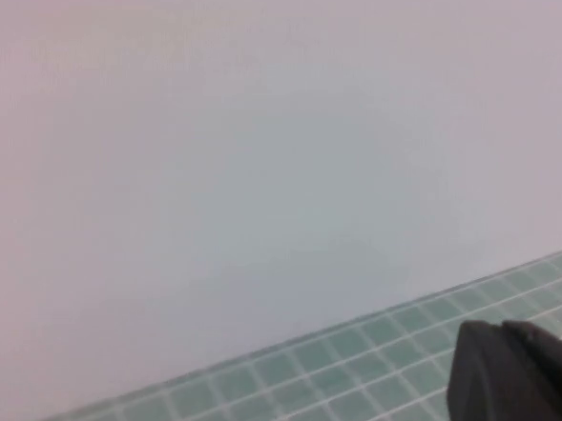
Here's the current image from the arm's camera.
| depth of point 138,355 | 603 mm. |
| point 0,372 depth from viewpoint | 545 mm. |
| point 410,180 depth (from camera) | 645 mm. |
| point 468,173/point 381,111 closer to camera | Point 381,111. |
